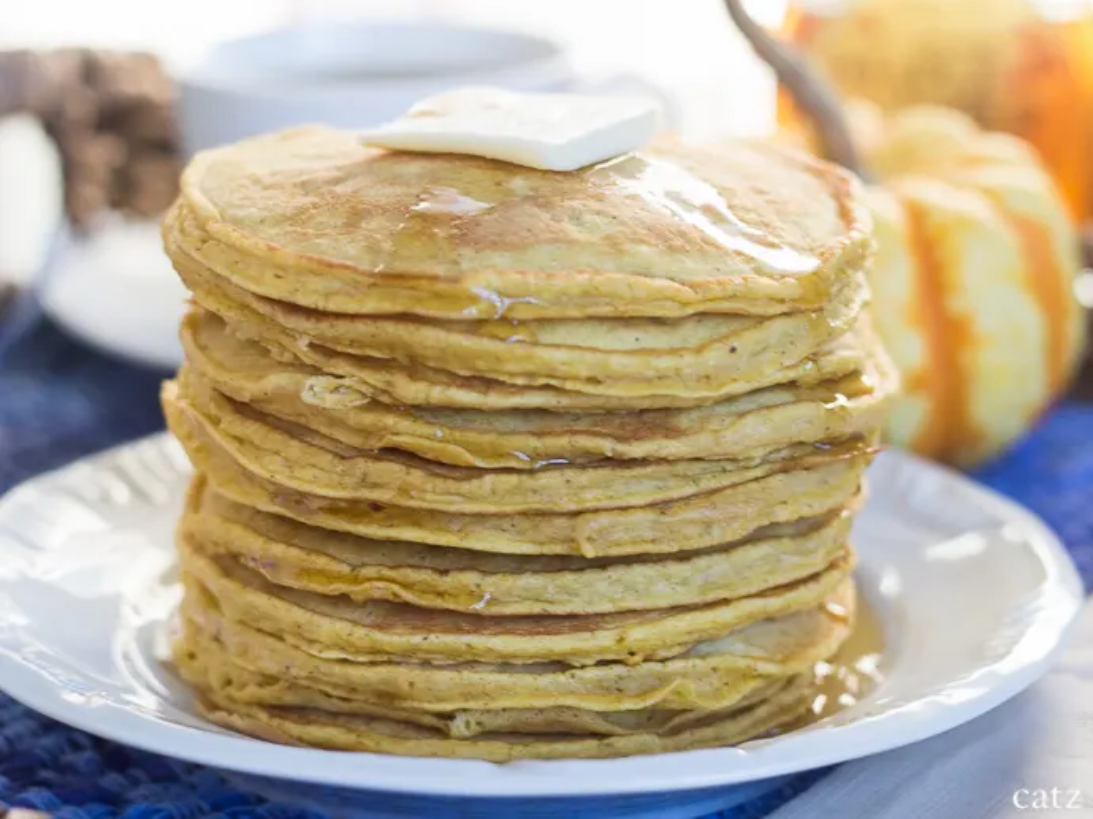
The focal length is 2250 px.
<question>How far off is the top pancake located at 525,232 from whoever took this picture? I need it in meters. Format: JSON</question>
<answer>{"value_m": 0.345}</answer>
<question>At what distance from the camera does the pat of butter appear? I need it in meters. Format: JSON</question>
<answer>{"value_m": 0.368}</answer>
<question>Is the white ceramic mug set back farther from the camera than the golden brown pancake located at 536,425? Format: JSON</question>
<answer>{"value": true}</answer>
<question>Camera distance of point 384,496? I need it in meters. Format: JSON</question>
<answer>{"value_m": 0.344}</answer>
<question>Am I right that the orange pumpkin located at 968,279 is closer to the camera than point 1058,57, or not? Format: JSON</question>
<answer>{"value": true}</answer>
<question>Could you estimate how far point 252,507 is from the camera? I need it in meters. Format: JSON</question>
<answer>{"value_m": 0.366}</answer>
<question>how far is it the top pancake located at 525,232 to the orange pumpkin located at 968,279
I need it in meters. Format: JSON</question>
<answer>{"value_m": 0.176}</answer>
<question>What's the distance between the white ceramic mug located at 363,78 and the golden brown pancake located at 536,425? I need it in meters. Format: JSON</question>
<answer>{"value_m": 0.230}</answer>
